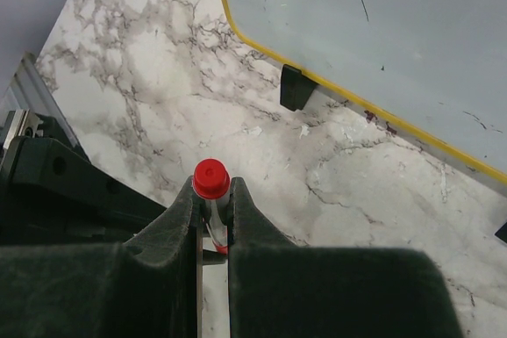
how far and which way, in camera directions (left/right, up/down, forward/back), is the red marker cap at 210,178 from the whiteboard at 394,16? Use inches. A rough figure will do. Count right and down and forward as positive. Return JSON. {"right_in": -3, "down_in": 3, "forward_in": -1}
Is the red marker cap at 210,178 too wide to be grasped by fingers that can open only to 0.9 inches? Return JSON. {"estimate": false}
